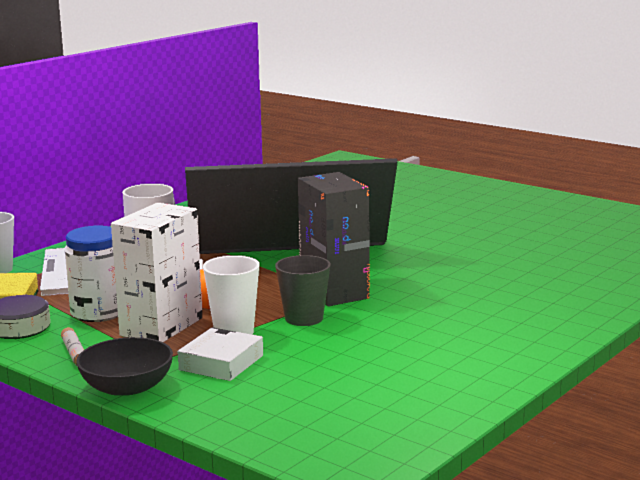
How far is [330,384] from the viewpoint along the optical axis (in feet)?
4.698

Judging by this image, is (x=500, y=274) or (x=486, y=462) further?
(x=486, y=462)

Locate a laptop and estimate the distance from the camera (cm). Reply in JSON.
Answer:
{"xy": [270, 202], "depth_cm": 180.9}

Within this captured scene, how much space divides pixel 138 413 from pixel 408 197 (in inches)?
37.24

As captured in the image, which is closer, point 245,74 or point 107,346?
point 107,346

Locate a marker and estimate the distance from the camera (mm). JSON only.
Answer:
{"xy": [72, 343], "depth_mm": 1518}

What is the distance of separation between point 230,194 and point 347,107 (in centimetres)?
530.5

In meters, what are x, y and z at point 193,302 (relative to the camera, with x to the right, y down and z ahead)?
(-0.176, 0.087, 1.610)

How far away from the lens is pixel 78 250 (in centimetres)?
159.5

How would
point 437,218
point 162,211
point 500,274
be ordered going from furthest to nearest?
point 437,218, point 500,274, point 162,211

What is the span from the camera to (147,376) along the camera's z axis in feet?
4.529

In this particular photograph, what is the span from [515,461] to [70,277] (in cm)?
169.0

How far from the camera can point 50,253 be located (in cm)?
187.9

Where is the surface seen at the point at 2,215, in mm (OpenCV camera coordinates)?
(-506, -39, 1844)

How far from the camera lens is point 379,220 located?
6.138 feet

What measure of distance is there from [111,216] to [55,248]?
1.421 ft

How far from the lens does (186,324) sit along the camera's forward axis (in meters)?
1.602

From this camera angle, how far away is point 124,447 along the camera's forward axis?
2.525 meters

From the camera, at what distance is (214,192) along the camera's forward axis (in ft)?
5.833
